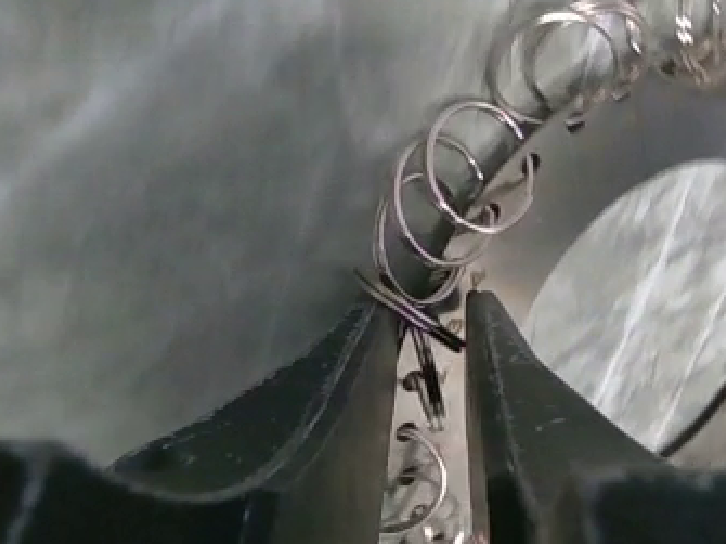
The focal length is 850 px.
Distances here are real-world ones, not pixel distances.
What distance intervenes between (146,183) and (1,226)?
0.77 inches

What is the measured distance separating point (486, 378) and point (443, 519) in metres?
0.10

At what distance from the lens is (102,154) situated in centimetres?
12.1

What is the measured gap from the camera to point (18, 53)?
111mm

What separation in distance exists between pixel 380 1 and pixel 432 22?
1.0cm

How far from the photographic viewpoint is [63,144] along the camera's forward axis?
11.8cm

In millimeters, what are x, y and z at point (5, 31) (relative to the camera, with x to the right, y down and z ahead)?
(-44, -30, 109)

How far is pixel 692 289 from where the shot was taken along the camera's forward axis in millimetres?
195

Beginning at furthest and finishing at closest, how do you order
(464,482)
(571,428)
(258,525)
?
(464,482) > (571,428) > (258,525)

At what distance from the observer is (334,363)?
107mm

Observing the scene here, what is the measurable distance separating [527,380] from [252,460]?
3.6cm

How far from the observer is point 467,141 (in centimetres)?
14.7

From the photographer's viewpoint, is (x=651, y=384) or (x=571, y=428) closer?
(x=571, y=428)

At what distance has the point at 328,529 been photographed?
0.08 meters

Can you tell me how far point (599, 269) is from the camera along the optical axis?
17.7 cm

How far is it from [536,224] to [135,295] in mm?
75

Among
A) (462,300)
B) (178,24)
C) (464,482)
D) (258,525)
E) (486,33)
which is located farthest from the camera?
(464,482)

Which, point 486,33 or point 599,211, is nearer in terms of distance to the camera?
point 486,33

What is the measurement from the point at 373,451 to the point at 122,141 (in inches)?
2.16

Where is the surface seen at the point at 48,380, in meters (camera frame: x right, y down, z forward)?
(-0.046, 0.016, 0.133)

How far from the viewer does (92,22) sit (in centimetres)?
11.2

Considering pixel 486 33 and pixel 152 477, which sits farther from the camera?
pixel 486 33

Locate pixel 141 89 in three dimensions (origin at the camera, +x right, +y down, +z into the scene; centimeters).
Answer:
(-3.0, -2.5, 11.9)
